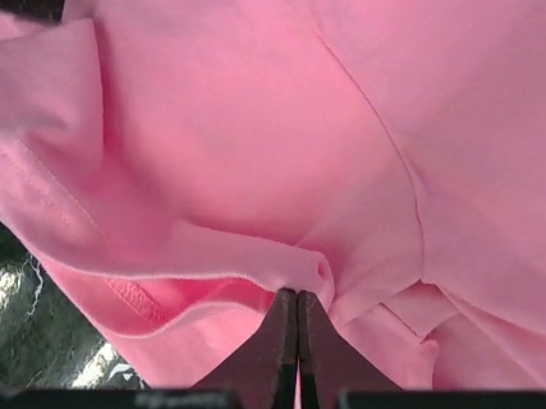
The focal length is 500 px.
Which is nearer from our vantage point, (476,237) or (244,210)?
(476,237)

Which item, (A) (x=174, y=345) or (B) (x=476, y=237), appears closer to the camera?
(B) (x=476, y=237)

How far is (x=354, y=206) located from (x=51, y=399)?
0.151m

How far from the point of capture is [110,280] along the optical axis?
7.90 inches

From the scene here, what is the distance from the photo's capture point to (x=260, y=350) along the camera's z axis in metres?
0.096

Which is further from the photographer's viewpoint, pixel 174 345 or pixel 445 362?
pixel 174 345

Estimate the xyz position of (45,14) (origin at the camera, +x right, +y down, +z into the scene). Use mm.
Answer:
(-79, -66, 183)

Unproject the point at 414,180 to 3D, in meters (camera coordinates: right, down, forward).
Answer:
(0.048, -0.008, 0.169)

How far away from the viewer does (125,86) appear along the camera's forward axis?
0.683 feet

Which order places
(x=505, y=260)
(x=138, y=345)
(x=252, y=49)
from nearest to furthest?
(x=505, y=260), (x=252, y=49), (x=138, y=345)

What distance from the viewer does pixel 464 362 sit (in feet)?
0.570

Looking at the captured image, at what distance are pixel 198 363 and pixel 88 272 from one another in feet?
0.206

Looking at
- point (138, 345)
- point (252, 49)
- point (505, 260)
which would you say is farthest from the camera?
point (138, 345)

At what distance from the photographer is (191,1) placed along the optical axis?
7.73 inches

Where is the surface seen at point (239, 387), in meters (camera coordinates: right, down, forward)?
(-0.005, 0.029, 0.077)

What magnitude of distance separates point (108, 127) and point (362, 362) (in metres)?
0.161

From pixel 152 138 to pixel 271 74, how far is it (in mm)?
56

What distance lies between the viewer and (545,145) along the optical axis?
15.5 cm

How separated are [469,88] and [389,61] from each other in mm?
28

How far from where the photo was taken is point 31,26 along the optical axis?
211 mm

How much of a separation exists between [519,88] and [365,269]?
0.077 m

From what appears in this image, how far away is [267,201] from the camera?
0.193 m

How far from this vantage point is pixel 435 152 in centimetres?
16.7
